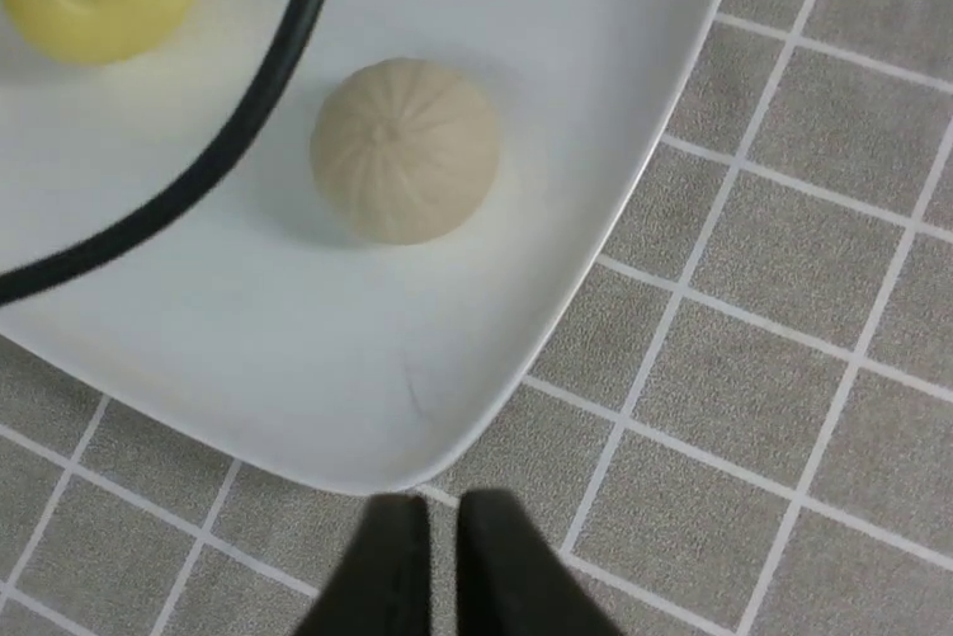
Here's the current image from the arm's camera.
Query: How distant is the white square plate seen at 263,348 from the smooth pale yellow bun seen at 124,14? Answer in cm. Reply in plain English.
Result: The smooth pale yellow bun seen at 124,14 and the white square plate seen at 263,348 are 10.7 cm apart.
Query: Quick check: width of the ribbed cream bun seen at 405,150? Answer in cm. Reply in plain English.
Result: The width across the ribbed cream bun seen at 405,150 works out to 5.4 cm.
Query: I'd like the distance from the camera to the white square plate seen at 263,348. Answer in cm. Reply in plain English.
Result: In this image, the depth of the white square plate seen at 263,348 is roughly 34.0 cm.
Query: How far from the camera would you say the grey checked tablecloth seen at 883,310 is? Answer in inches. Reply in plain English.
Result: Along the camera's viewing axis, the grey checked tablecloth seen at 883,310 is 12.0 in out.
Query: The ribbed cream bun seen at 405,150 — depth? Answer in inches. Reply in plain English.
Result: In camera coordinates, the ribbed cream bun seen at 405,150 has a depth of 11.9 in.
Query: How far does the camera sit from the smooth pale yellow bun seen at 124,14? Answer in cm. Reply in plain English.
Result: From the lens, the smooth pale yellow bun seen at 124,14 is about 34.0 cm away.
